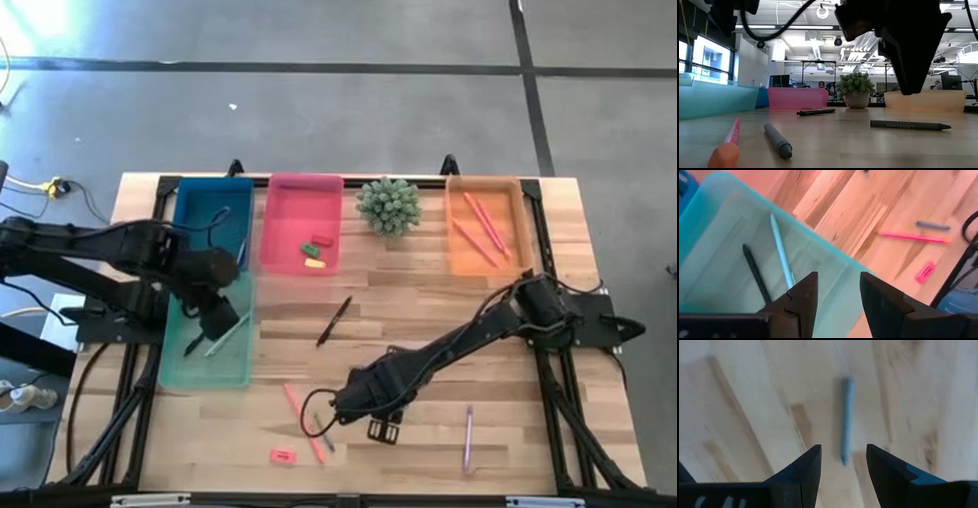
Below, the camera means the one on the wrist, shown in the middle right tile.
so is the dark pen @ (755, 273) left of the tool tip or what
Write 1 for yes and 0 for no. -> 1
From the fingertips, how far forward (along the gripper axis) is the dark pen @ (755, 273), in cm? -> 13.5 centimeters
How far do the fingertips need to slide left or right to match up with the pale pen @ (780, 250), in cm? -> 8.2 centimeters left
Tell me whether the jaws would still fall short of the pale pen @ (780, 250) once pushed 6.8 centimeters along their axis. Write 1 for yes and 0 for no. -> 1
